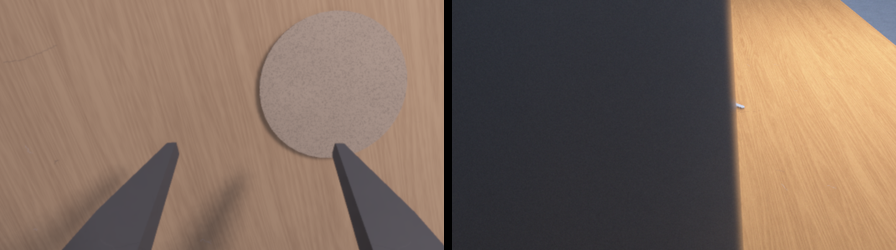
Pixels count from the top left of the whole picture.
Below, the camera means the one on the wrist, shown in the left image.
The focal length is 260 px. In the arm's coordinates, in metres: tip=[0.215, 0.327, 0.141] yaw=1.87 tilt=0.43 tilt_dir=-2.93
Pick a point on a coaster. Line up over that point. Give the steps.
Coaster: pixel (333, 83)
Where the gripper would land: (252, 116)
Error right in the picture ≈ 0.054 m
Error up in the picture ≈ 0.024 m
Picture right, in the arm's axes = (cos(yaw), sin(yaw)) = (cos(1.87), sin(1.87)) = (-0.295, 0.956)
Picture up, in the arm's axes = (-sin(yaw), cos(yaw)) = (-0.956, -0.295)
Move = error right * picture right + error up * picture up = 0.054 * (-0.295, 0.956) + 0.024 * (-0.956, -0.295) = (-0.039, 0.045) m
Target = tip + move = (0.215, 0.327) + (-0.039, 0.045) = (0.176, 0.372) m
Length of the move = sqrt((-0.039)^2 + 0.045^2) = 0.060 m
Lined up before moving (within 0.02 m)? 0.060 >= 0.02, so no
